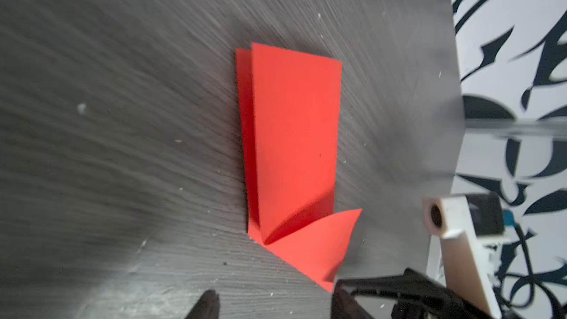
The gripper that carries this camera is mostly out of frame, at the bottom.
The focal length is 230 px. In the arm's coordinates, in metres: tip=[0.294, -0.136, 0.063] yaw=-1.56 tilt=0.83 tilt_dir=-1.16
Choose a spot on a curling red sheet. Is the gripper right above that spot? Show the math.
Curling red sheet: pixel (287, 82)
Spot straight below the gripper: (203, 256)
Error right in the image ≈ 0.061 m
Error up in the image ≈ 0.092 m
Image right, in the arm's axes = (cos(yaw), sin(yaw)) = (cos(-1.56), sin(-1.56)) = (0.011, -1.000)
Image up, in the arm's axes = (-sin(yaw), cos(yaw)) = (1.000, 0.011)
Move = error right × image right + error up × image up = 0.061 × (0.011, -1.000) + 0.092 × (1.000, 0.011) = (0.093, -0.060) m
Goal = tip + move = (0.294, -0.136) + (0.093, -0.060) = (0.387, -0.196) m
Distance to move = √(0.093² + (-0.060)²) = 0.111 m
Lined up (within 0.02 m)? 0.111 ≥ 0.02, so no
